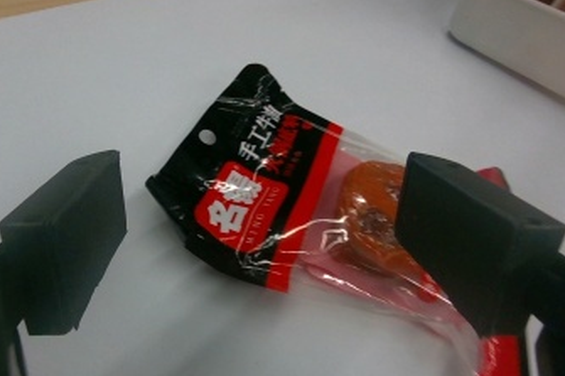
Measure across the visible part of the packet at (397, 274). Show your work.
Actual span ≈ 15.3 cm
Edge pixels: (189, 133), (522, 359)
Span in pixels = √((522 − 189)² + (359 − 133)²) = 402 px
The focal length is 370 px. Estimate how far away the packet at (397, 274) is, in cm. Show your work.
Depth = focal length × actual span / span in pixels = 370 × 15.3 / 402 = 14.1 cm
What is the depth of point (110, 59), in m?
0.22
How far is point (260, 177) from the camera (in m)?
0.17
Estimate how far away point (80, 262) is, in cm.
7.6
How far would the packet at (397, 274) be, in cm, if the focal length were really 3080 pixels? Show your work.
Depth = focal length × actual span / span in pixels = 3080 × 15.3 / 402 = 117.2 cm
